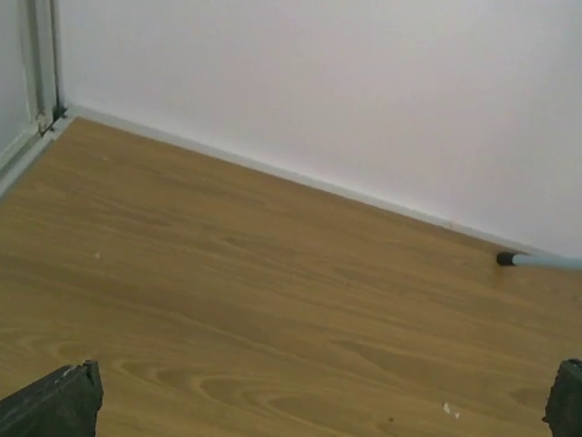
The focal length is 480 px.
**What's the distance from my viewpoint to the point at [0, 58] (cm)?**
It's roughly 49.2 cm from the lens.

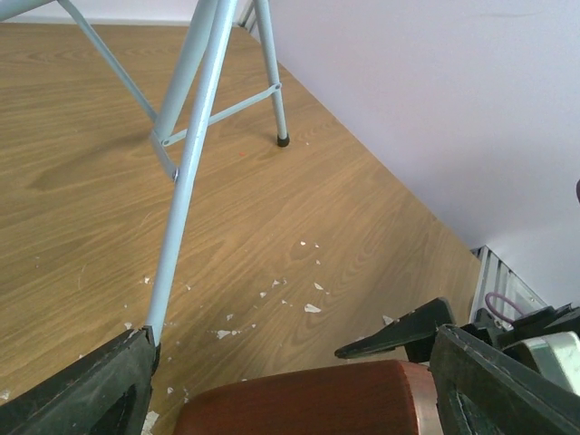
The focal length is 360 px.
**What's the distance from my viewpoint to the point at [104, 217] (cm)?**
It's roughly 34.0 cm from the lens.

